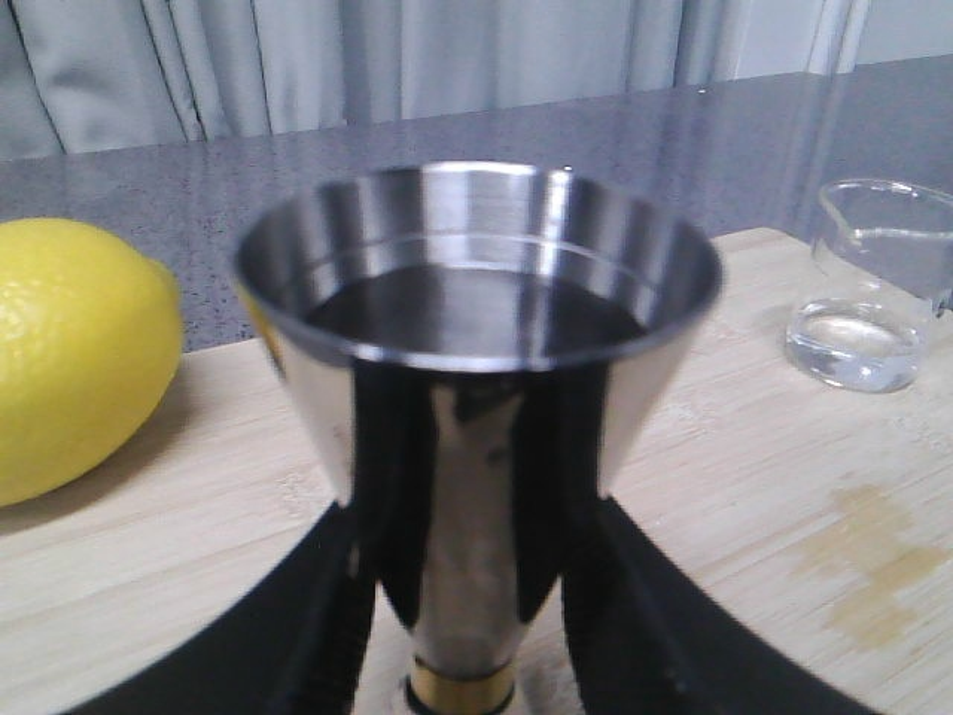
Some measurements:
forward gap from the jaw tips along the gripper's axis to the lemon at column 91, row 323: 7.4 cm.
hand lateral shift for the lemon at column 91, row 323: Left by 9.3 cm.
tool tip to the jigger at column 474, row 323: 4.2 cm.
